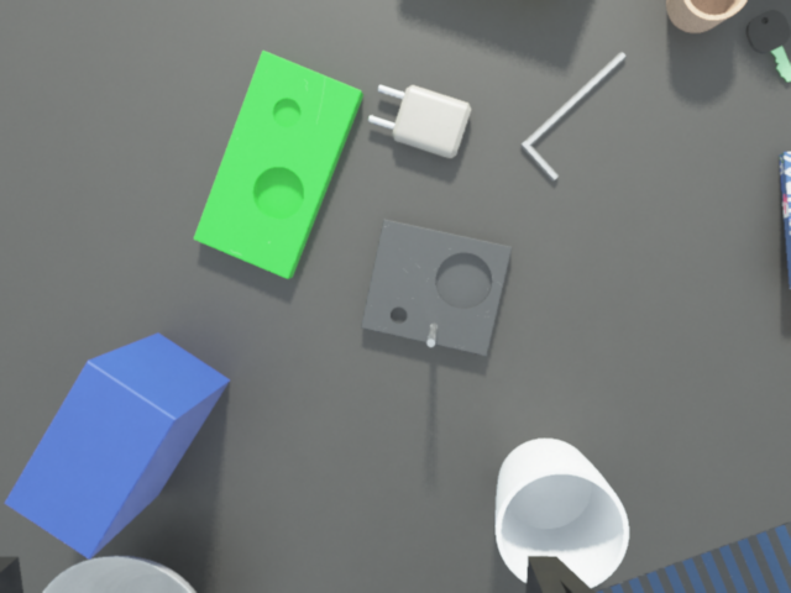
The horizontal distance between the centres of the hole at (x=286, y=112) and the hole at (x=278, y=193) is 5 cm.
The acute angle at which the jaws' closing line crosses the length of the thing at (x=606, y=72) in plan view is 43°.
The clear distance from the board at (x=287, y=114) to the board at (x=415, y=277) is 4 cm.
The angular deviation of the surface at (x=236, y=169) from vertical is 90°.
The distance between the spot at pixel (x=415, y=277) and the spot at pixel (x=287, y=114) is 13 cm.
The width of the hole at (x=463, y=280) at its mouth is 3 cm.
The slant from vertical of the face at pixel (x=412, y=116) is 90°.
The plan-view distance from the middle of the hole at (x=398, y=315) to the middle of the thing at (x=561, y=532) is 15 cm.
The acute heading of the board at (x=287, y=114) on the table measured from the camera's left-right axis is 68°.
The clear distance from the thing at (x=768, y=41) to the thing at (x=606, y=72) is 7 cm.
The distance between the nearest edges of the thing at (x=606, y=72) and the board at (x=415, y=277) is 5 cm.
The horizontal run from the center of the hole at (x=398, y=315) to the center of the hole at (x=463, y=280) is 5 cm.
